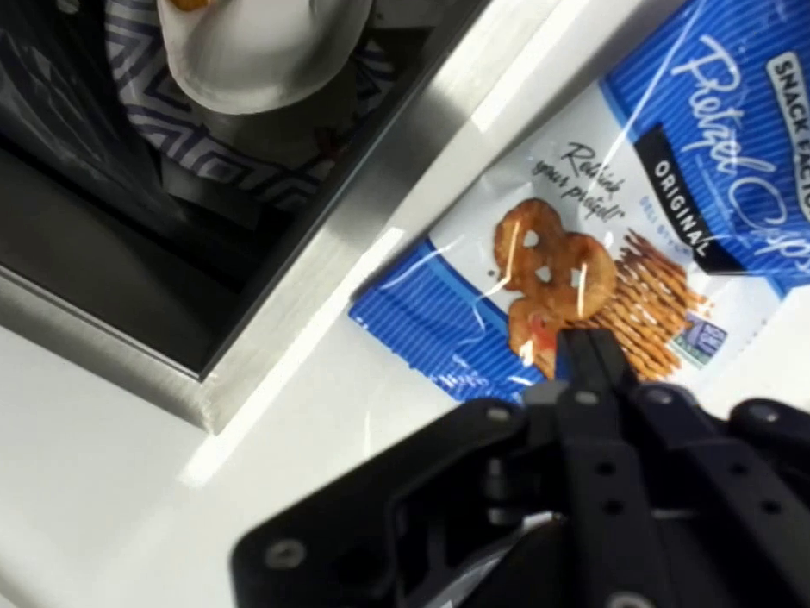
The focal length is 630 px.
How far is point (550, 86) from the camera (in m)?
0.20
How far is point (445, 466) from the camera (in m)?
0.10
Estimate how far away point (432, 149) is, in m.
0.20
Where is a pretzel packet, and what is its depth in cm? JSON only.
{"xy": [745, 172], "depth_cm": 19.5}
